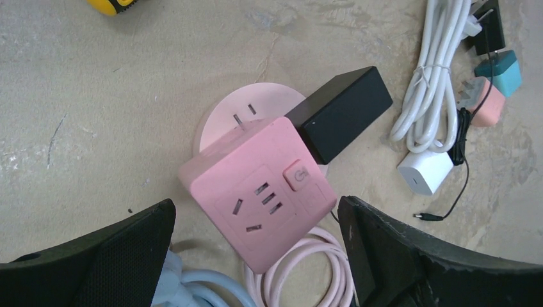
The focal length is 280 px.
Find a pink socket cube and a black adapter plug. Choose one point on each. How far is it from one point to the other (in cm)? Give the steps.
Pink socket cube: at (253, 179), depth ≈ 12.9 cm
Black adapter plug: at (336, 113), depth ≈ 16.3 cm
Difference across the image ≈ 5.9 cm
Depth difference = 16.3 − 12.9 = 3.4 cm
Straight-line distance = √(difference across the image² + depth difference²) = √(5.9² + 3.4²) = 6.8 cm
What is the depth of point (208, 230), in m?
0.210
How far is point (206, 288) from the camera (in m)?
0.195
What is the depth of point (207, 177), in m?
0.121
